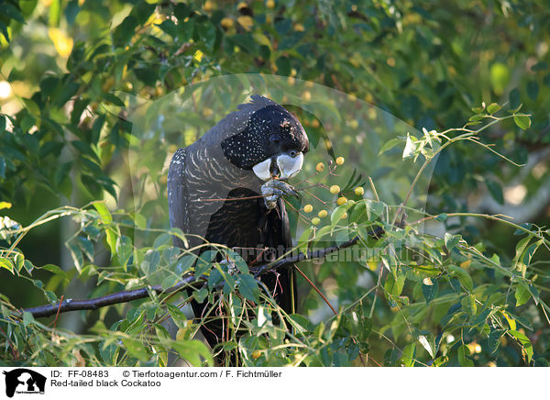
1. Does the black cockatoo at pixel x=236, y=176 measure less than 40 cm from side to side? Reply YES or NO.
YES
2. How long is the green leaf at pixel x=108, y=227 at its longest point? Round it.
roughly 7 cm
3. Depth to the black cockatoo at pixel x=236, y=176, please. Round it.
roughly 129 cm
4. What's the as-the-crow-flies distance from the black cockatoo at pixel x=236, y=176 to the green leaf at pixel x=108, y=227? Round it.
roughly 30 cm
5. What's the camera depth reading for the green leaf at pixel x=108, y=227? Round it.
roughly 105 cm
